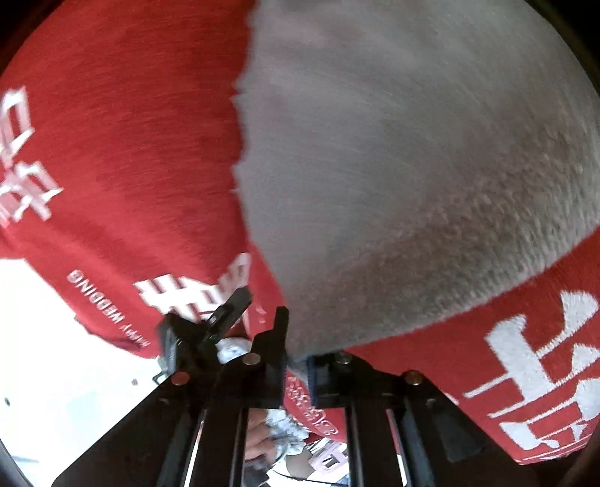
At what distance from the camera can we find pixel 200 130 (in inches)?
8.63

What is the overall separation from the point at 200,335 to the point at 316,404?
0.510ft

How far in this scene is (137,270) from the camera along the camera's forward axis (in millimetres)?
363

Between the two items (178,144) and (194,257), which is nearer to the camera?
(178,144)

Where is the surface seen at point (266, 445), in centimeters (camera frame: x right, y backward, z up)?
(-3.2, -19.0, -20.9)

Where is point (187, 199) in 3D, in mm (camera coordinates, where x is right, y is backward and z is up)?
(-144, -279, 75)

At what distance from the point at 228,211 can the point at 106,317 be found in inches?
18.21

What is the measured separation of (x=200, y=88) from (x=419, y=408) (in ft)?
0.96

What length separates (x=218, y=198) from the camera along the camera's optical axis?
1.046 feet

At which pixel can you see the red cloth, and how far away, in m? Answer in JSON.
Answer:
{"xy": [124, 157], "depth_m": 0.194}

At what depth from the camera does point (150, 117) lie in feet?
0.56

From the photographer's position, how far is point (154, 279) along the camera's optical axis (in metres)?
0.40

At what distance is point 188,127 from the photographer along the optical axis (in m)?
0.20

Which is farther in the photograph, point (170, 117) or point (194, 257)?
point (194, 257)

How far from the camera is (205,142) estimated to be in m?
0.24

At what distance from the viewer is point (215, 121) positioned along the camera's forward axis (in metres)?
0.23

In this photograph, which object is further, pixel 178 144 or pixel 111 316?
pixel 111 316

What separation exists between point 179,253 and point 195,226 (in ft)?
0.21

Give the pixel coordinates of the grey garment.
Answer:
(394,169)
